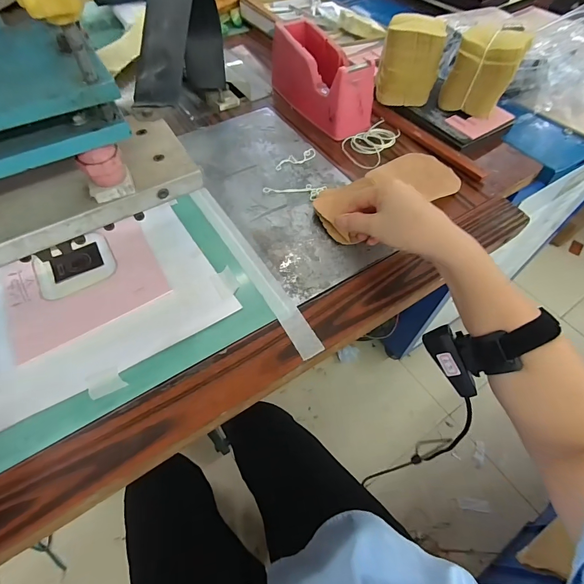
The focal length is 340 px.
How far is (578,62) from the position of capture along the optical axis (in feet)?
1.783

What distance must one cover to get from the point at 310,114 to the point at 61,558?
1143 mm

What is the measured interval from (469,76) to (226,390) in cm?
51.6

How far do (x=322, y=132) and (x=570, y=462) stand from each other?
49.4 centimetres

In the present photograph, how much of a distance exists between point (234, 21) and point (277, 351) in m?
0.763

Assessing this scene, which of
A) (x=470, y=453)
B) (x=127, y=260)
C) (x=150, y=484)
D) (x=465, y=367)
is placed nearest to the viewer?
(x=465, y=367)

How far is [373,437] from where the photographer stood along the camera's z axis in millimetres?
1050

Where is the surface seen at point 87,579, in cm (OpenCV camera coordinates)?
(-49.8, 70.1, 83.2)

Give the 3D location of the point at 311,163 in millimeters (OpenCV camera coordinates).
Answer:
(29, -185, 491)

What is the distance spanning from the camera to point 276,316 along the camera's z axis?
0.353 metres

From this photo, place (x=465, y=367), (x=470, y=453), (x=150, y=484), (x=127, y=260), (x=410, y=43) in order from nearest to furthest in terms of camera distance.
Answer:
(x=465, y=367)
(x=127, y=260)
(x=410, y=43)
(x=150, y=484)
(x=470, y=453)

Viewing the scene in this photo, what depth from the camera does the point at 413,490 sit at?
951mm

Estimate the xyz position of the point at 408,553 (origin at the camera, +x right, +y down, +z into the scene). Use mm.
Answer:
(148, 333, 434)

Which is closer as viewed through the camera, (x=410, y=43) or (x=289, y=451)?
(x=410, y=43)

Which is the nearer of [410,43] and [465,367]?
[465,367]

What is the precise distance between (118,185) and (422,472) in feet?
3.404

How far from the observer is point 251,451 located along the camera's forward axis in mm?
594

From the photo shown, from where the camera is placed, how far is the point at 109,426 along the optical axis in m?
0.291

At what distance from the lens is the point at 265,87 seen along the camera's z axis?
23.69 inches

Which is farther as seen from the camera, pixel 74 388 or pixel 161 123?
pixel 161 123

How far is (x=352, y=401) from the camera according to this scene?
106.9 centimetres

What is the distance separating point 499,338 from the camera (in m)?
0.295

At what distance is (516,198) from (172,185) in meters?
0.498
